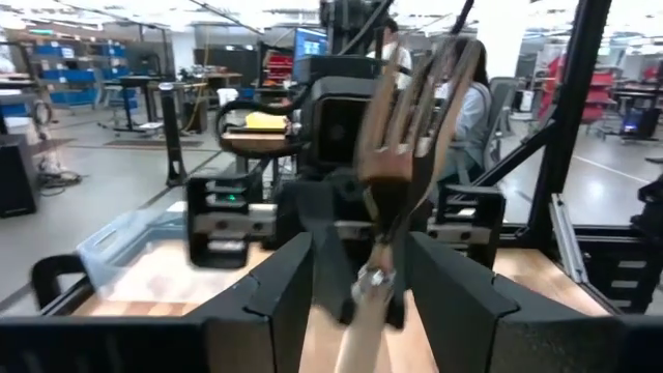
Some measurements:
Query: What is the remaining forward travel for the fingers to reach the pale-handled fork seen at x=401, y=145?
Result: 0.017 m
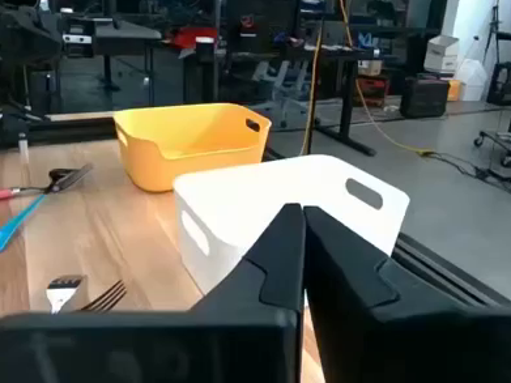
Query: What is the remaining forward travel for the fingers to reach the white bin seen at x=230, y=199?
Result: 0.289 m
